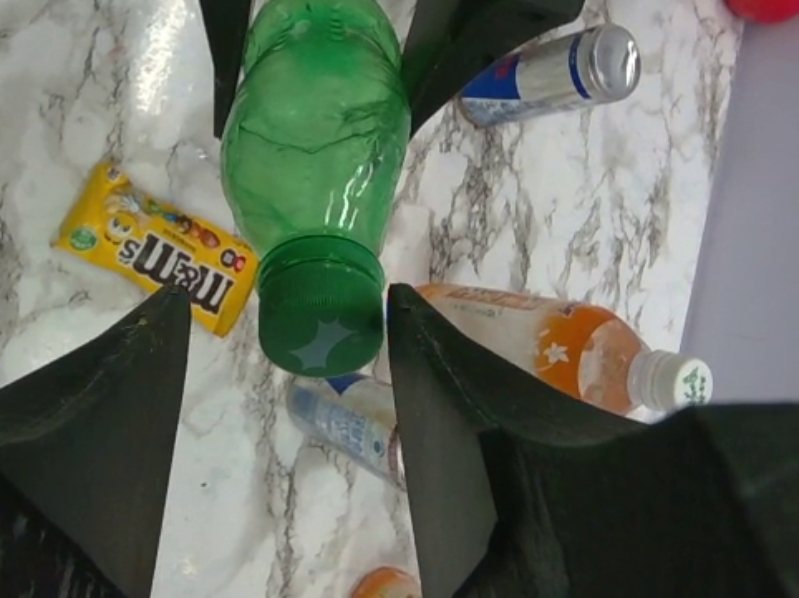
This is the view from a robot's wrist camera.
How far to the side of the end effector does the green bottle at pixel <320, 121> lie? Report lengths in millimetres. right 9 millimeters
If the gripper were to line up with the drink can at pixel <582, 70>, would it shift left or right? right
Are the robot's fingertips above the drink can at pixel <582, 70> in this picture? no
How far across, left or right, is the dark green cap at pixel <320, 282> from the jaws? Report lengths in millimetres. right 8 millimeters
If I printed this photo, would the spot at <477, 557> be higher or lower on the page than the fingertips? lower
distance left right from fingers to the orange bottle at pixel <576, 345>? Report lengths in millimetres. right 149 millimeters
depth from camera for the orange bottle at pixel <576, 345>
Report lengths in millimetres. around 350 millimeters
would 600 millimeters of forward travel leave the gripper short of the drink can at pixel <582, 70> no
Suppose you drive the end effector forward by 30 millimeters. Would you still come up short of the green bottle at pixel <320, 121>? yes
